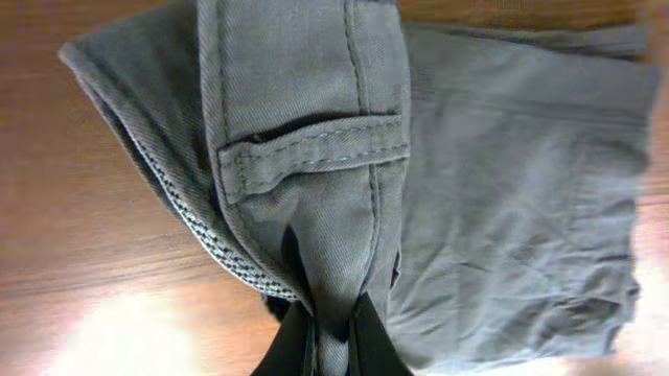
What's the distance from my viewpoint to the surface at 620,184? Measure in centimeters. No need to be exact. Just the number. 30
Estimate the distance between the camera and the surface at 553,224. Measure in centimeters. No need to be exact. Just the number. 30
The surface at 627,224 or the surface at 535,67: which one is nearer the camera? surface at 535,67
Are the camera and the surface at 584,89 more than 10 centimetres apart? Yes.
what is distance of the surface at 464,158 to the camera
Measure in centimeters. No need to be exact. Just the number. 26
